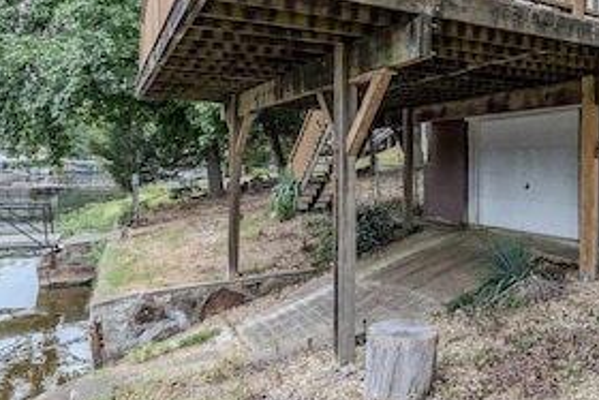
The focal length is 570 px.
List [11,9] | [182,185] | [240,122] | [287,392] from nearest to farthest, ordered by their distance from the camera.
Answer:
[287,392]
[240,122]
[11,9]
[182,185]

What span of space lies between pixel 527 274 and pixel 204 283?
445 centimetres

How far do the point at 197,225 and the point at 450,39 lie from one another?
10009mm

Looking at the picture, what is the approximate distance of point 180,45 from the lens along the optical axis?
16.4 feet

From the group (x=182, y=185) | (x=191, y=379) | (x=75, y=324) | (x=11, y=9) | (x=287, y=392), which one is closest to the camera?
(x=287, y=392)

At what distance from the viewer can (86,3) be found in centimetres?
1179

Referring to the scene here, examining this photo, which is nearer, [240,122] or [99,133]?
[240,122]

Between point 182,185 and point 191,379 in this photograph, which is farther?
point 182,185

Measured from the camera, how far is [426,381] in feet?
13.1

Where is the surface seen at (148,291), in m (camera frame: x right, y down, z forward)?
(-1.80, 1.14, 8.29)

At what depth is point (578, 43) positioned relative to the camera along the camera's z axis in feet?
14.0

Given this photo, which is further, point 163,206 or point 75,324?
point 163,206

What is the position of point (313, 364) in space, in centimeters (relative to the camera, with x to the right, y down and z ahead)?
(18, 138, 513)

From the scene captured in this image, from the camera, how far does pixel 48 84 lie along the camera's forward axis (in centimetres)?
1252

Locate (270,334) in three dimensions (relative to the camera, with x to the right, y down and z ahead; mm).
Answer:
(-223, 1458, 6777)

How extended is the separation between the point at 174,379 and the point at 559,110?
6.07 m

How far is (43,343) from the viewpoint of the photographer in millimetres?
10628

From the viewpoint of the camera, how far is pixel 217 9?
378 cm

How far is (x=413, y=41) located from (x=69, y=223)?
19.2 metres

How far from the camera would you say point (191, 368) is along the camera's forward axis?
5969mm

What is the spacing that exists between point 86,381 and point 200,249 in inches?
215

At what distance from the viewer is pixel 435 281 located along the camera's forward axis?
23.9 feet

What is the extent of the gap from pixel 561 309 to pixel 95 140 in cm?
1646
